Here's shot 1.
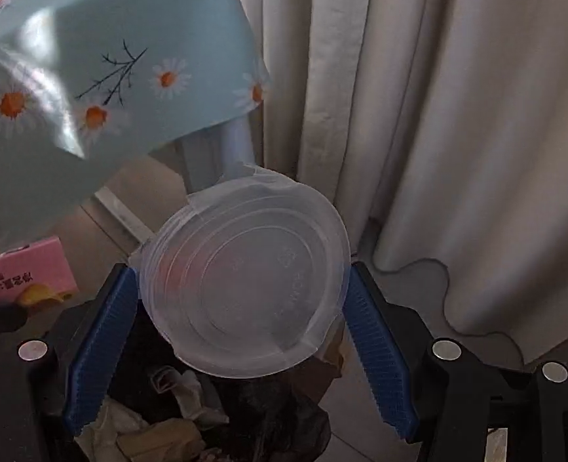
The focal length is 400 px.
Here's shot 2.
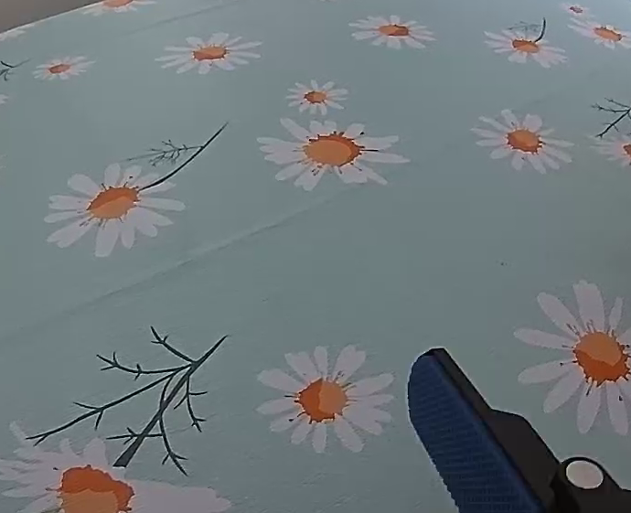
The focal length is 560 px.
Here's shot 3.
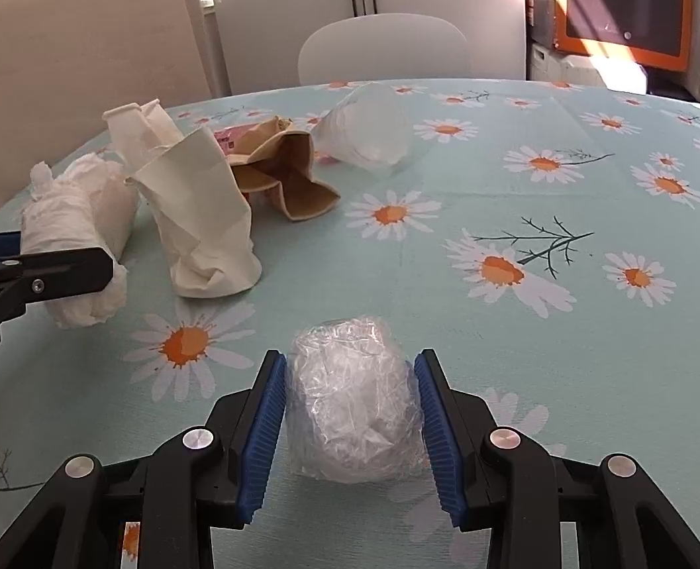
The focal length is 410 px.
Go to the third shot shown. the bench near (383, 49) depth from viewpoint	793 millimeters
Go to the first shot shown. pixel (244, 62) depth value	355 millimeters
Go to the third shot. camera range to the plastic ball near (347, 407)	106 millimeters
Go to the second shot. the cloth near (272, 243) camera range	223 millimeters
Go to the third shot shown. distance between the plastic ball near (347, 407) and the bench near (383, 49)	883 millimeters
